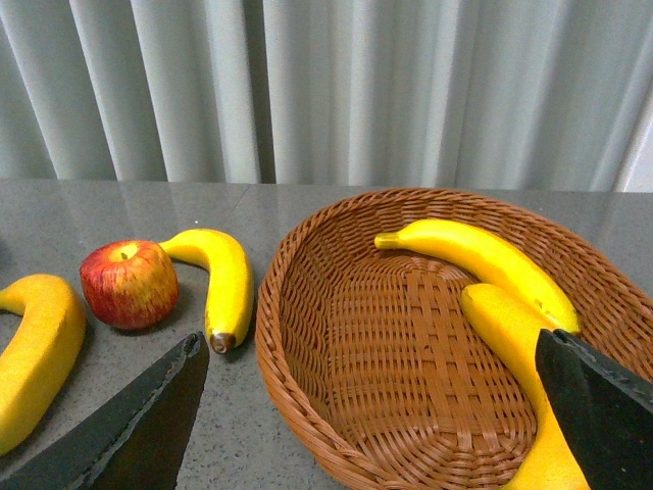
Looking at the image, how far left or right of the fingertips is the sorted bananas located at (480,256)? (in m)
Answer:
0.127 m to the right, more or less.
Guess how far the sorted bananas located at (480,256) is from the lens. (in m)
Answer:
It's roughly 0.362 m from the lens.
